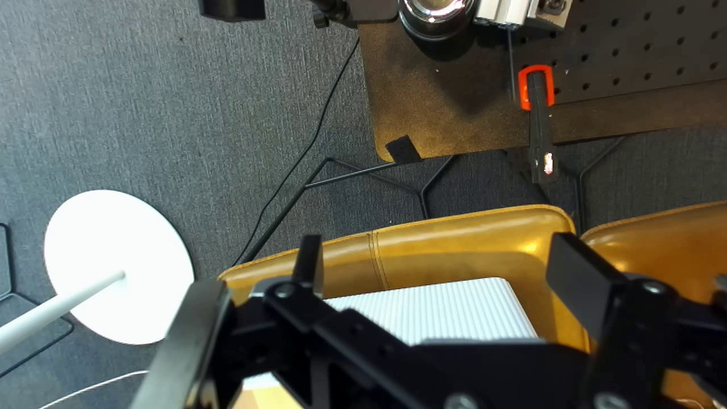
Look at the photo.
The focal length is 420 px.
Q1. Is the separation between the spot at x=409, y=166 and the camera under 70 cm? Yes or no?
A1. No

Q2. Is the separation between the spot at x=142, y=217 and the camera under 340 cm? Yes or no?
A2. Yes

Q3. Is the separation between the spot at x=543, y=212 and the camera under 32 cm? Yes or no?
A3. No

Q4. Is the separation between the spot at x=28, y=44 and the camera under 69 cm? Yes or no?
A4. No

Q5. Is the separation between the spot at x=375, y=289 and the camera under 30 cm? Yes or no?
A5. No

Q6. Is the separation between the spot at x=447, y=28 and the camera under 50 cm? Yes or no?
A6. Yes

